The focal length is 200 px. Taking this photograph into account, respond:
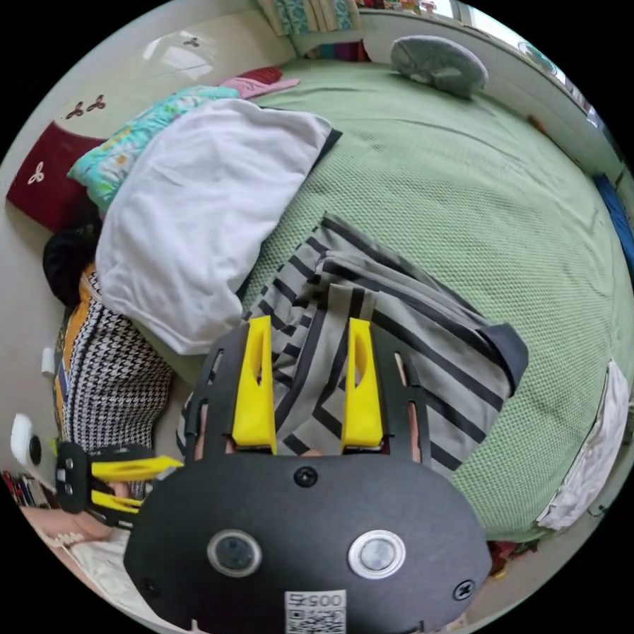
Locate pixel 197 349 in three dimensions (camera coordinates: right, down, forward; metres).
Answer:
(-0.133, 0.035, 0.194)

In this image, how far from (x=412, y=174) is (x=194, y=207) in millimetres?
311

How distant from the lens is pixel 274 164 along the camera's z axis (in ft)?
0.681

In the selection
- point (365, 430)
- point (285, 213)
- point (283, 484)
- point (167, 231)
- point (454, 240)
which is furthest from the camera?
point (285, 213)

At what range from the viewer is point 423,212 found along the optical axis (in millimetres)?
232

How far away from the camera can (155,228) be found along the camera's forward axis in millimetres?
168

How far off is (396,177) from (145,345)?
31.37 inches

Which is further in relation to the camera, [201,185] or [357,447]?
[201,185]

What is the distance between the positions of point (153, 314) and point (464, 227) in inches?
16.69

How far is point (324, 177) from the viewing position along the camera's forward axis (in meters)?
0.270

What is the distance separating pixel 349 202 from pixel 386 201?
0.176 feet

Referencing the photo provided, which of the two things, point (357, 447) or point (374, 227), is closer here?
point (357, 447)

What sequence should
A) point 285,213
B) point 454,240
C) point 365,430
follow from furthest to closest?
point 285,213 → point 454,240 → point 365,430

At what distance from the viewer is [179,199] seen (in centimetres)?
17.4

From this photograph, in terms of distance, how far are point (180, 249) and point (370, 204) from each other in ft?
0.800

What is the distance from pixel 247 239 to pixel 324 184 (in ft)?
0.555

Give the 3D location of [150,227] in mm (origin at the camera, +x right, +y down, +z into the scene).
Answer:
(-191, -106, 168)

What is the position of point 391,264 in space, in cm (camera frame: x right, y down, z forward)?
(8.7, -6.1, 21.6)

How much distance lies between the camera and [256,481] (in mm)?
41

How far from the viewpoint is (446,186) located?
232 millimetres

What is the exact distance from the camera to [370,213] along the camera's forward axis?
0.244 metres

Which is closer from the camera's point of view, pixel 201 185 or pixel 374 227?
pixel 201 185

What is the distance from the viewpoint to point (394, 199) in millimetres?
243
